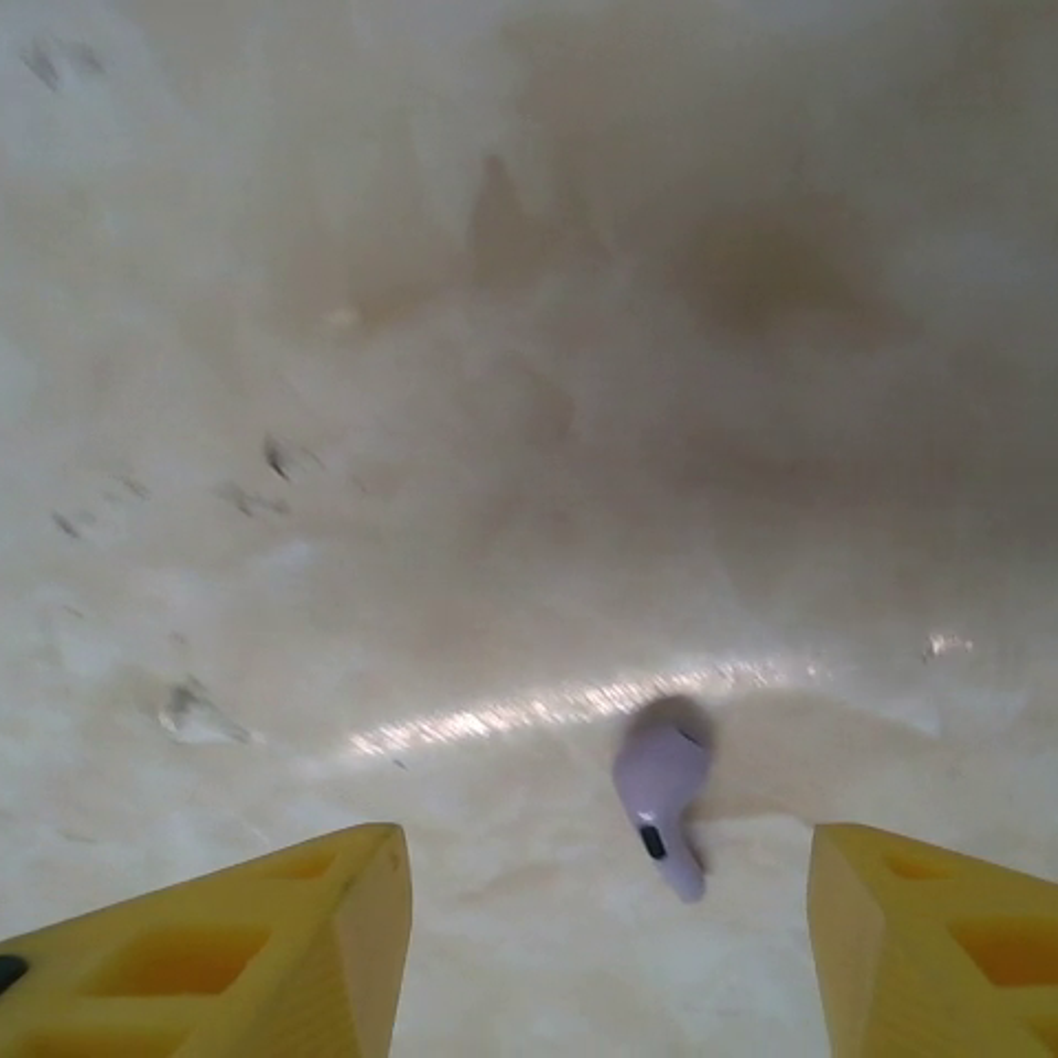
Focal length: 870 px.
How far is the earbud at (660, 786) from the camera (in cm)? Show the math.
Actual size ≈ 2.4 cm
Edges: (656, 868), (664, 725)
Size in pixels = √((664 - 656)² + (868 - 725)²) = 143 px
Distance from the camera = focal length × actual size / size in pixels = 870 × 2.4 / 143 = 14.6 cm
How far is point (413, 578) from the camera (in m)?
0.149
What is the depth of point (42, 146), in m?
0.141
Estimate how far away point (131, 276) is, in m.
0.144
